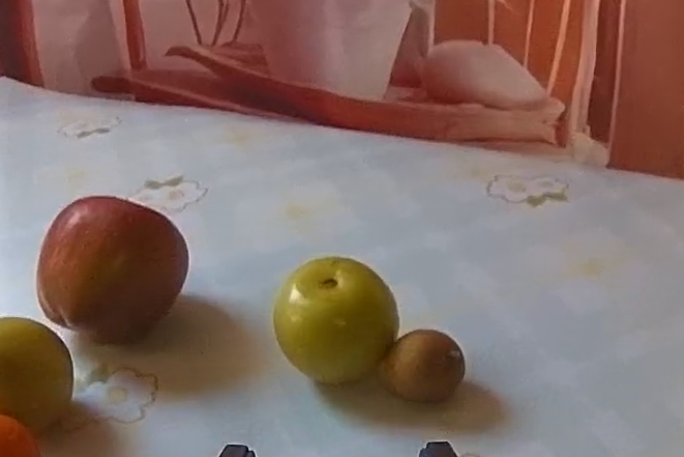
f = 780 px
Q: With left and right reversed by mistake, which of the red apple or the green fruit at [332, 309] would be picked as 'the one on the left'?
A: the green fruit
Q: From the camera's spot, on which side of the green fruit at [332, 309] should I tell someone to look for the red apple, right or left?
A: left
